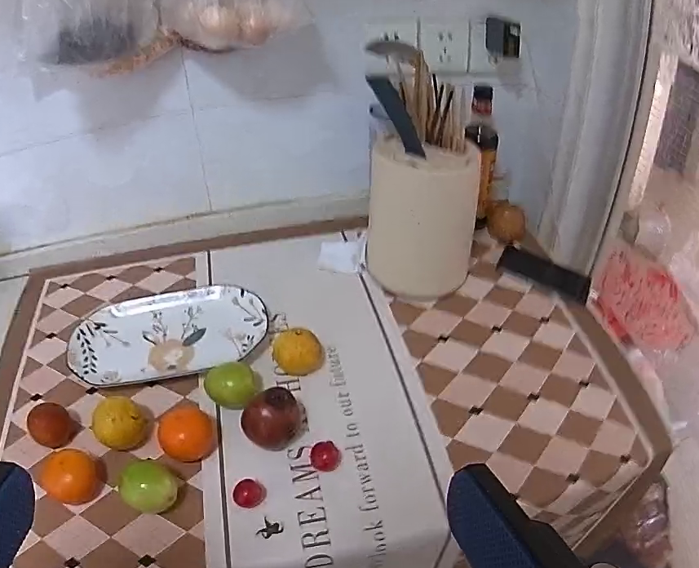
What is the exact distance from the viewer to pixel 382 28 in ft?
2.274

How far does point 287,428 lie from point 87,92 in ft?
1.796

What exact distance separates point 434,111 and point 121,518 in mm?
614

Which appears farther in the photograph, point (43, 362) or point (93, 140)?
point (93, 140)

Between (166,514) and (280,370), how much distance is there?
0.230 metres

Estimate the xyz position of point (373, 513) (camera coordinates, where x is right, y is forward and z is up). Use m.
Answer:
(0.032, 0.475, -0.230)

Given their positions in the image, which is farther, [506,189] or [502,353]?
[506,189]

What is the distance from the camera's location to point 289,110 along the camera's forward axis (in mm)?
741

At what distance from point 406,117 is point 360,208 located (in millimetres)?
285

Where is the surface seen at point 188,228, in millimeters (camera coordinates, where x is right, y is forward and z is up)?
(-267, 813, 95)

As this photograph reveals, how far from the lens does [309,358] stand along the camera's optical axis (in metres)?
0.595

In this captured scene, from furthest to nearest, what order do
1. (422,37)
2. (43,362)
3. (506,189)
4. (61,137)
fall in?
1. (506,189)
2. (422,37)
3. (61,137)
4. (43,362)

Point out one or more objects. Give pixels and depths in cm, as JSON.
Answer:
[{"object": "dark phone", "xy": [545, 272], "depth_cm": 76.8}, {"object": "checkered cloth", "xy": [488, 373], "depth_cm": 62.2}, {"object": "cream utensil holder", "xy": [422, 226], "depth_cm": 64.9}, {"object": "dark red fruit", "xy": [272, 418], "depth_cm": 50.4}, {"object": "yellow fruit", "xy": [121, 422], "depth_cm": 49.1}, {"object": "empty oval patterned plate", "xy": [235, 308], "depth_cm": 68.6}]

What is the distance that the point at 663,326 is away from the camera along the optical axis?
70.5cm

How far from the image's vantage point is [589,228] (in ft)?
2.721

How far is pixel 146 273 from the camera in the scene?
0.761 metres

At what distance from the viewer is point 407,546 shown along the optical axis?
17.90 inches

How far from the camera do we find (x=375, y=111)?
2.390 ft
